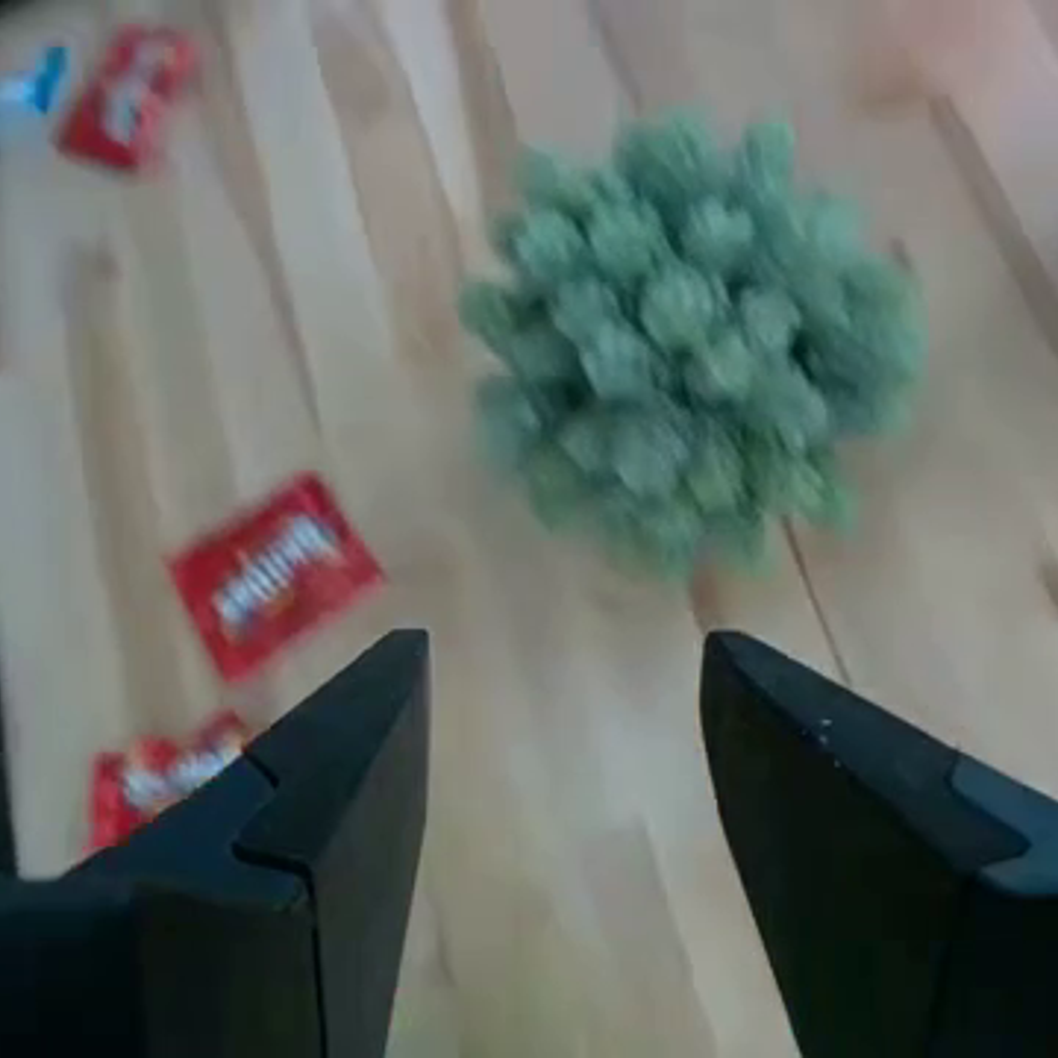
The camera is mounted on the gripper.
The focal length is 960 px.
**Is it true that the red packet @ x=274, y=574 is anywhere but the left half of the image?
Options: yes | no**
no

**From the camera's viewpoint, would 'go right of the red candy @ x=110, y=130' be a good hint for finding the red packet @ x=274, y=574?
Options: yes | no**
yes

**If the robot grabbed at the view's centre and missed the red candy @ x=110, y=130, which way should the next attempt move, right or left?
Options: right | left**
left

